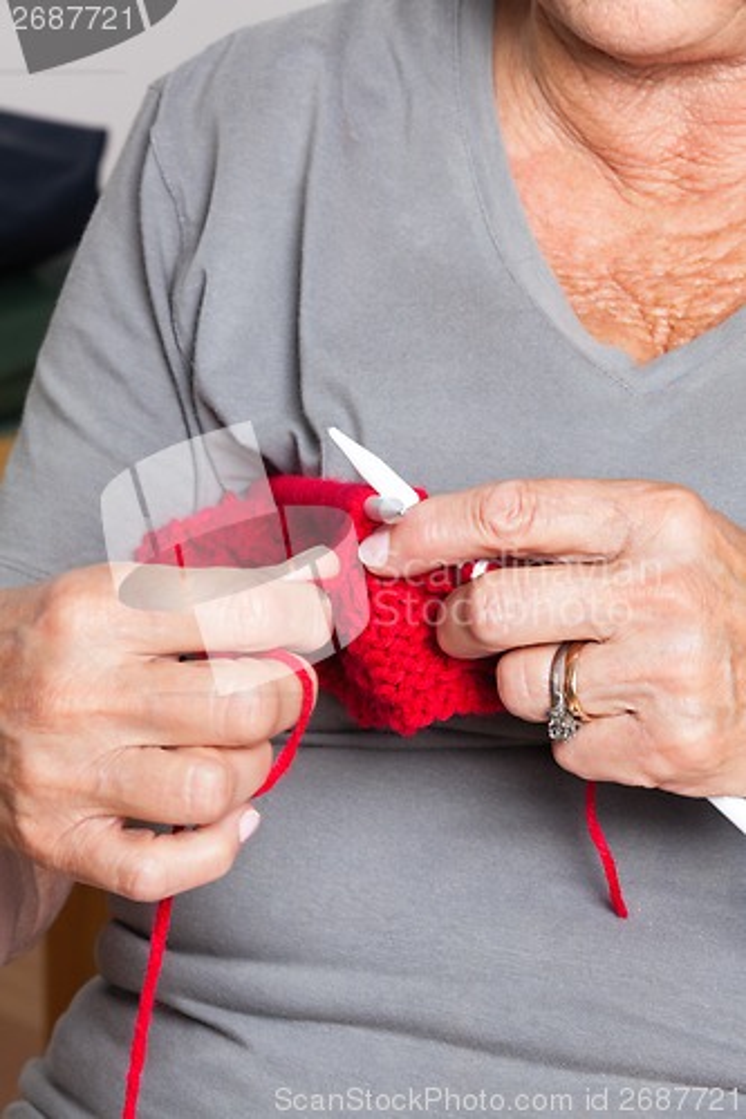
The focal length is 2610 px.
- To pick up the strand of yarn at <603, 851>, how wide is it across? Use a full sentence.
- The real width of the strand of yarn at <603, 851> is roughly 0.4 cm.
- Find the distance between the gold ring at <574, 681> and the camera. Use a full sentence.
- The gold ring at <574, 681> lies at roughly 73.8 cm from the camera.
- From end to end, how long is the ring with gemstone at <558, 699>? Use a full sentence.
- The length of the ring with gemstone at <558, 699> is about 2.7 cm.
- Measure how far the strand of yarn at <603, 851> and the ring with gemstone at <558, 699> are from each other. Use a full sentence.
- The direct distance between the strand of yarn at <603, 851> and the ring with gemstone at <558, 699> works out to 7.1 cm.
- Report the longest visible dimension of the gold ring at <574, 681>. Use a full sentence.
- Measured end to end, the gold ring at <574, 681> is approximately 2.3 cm.
